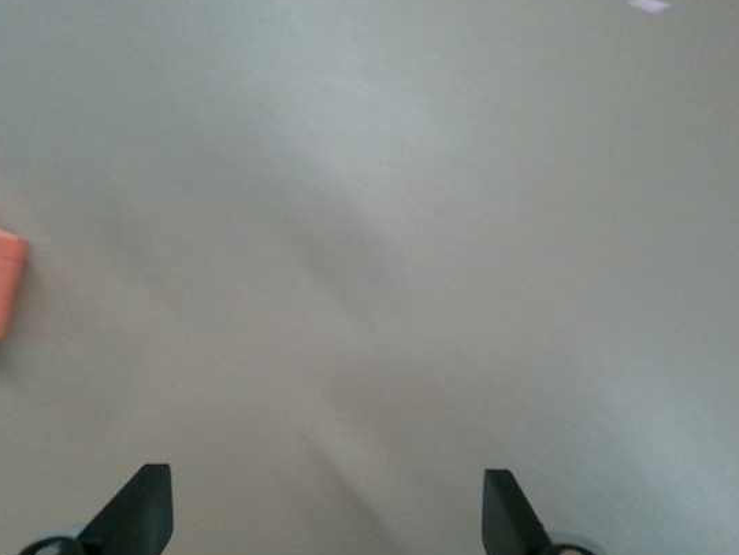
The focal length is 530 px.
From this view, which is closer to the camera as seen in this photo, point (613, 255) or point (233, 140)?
point (613, 255)

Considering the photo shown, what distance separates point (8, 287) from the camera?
0.955 feet

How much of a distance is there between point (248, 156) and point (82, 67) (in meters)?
0.105

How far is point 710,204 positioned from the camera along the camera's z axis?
9.81 inches

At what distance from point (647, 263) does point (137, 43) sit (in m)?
0.282

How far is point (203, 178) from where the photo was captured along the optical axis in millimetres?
278

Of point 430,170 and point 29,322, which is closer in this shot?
point 430,170

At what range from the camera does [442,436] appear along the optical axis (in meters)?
0.267

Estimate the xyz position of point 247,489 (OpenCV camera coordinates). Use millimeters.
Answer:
(-66, 114, 281)

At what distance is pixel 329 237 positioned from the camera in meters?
0.271

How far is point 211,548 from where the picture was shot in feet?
0.932

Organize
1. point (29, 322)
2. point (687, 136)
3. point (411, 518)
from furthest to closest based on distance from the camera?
point (29, 322)
point (411, 518)
point (687, 136)

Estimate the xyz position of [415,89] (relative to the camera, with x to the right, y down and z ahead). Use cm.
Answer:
(2.2, -9.2, 26.4)

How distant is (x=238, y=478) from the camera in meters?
0.281

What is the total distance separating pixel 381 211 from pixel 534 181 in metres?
0.076

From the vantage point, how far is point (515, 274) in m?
0.261

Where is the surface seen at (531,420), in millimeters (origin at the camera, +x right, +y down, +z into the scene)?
(80, 71, 262)

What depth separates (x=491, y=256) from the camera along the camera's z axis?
0.262m

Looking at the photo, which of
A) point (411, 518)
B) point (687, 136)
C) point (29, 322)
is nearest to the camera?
point (687, 136)

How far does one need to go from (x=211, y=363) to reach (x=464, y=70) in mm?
197

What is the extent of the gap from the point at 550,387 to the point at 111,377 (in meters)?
0.234

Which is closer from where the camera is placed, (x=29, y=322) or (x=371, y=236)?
(x=371, y=236)

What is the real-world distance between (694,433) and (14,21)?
16.24 inches
